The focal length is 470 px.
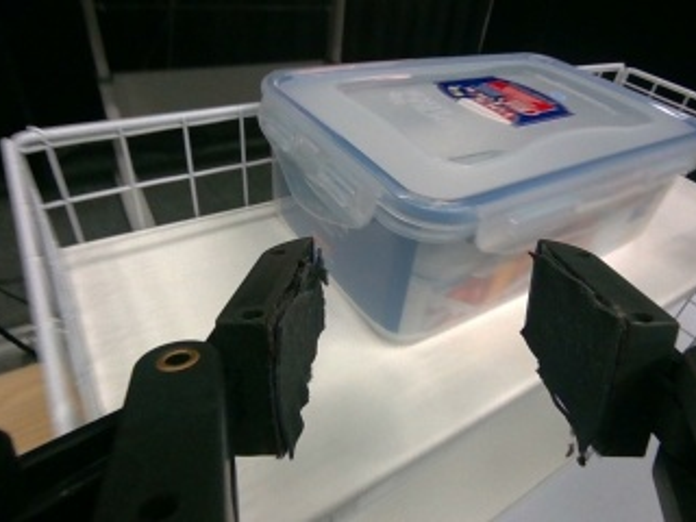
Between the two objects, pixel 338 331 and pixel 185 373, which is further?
pixel 338 331

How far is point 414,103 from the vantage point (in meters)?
0.212

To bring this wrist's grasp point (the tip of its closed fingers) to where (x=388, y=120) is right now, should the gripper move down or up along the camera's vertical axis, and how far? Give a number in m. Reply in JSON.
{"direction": "up", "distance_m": 0.060}

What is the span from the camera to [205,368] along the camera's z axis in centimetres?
6.9

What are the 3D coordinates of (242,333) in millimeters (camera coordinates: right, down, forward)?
(-16, 11, 74)

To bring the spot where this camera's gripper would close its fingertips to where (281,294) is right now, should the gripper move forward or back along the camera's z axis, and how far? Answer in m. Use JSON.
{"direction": "back", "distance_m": 0.027}

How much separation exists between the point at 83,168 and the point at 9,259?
45.3cm

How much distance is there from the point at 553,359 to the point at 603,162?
4.66 inches

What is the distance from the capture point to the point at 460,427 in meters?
0.158

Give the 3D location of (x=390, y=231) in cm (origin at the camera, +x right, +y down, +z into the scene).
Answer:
(1.4, -1.0, 15.8)

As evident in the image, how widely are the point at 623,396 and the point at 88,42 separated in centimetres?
168.0

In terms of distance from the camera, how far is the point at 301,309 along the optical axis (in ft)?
0.286

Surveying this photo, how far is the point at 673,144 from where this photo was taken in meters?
0.193

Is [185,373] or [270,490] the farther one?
[270,490]

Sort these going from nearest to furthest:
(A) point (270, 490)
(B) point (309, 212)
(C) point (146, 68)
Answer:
(A) point (270, 490) < (B) point (309, 212) < (C) point (146, 68)

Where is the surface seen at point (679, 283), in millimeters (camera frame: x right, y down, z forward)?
(167, 11, 225)

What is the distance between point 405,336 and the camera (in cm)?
17.8

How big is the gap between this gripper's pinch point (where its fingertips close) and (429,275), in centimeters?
5.2

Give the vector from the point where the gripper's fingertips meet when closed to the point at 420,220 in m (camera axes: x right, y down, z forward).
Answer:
(0.005, -0.014, 0.032)

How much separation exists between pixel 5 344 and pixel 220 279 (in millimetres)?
1300

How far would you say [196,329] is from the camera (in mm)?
188

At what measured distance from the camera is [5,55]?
130.4 cm

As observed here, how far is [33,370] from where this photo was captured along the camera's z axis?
16.36 inches

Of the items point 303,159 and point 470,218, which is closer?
point 470,218

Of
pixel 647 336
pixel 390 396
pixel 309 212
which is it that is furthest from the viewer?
pixel 309 212

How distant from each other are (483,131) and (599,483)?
308 millimetres

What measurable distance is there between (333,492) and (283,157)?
5.55 inches
